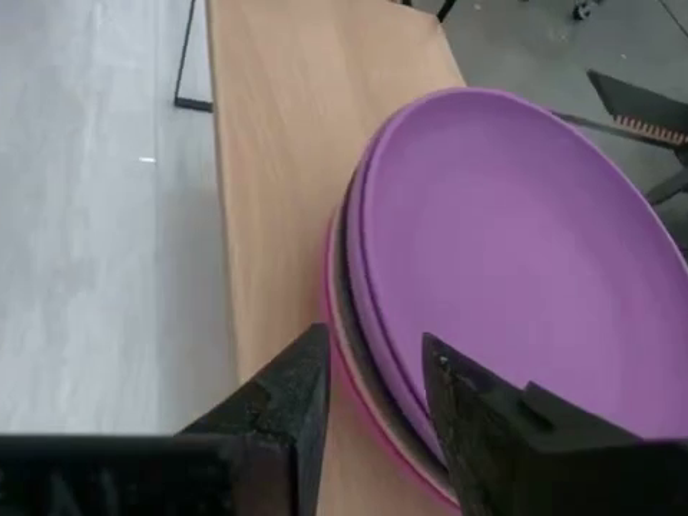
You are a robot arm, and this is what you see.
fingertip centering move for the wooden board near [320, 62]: 0.5 inches left, 2.8 inches up
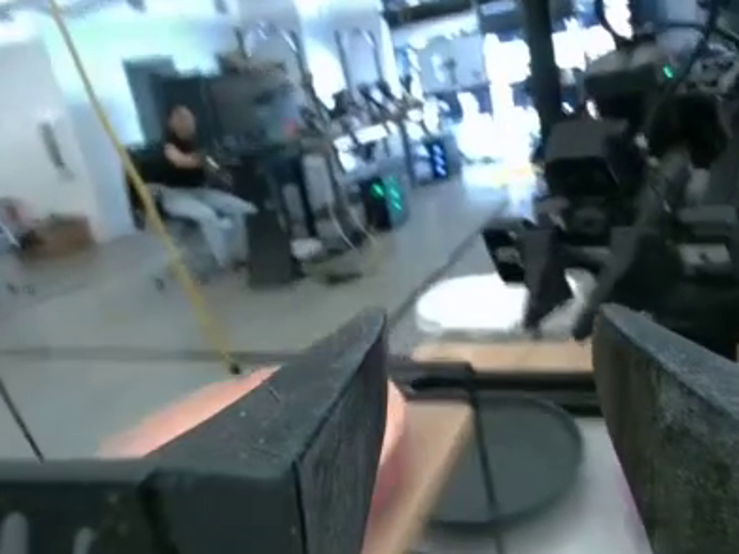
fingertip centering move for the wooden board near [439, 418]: 0.4 inches left, 8.1 inches down
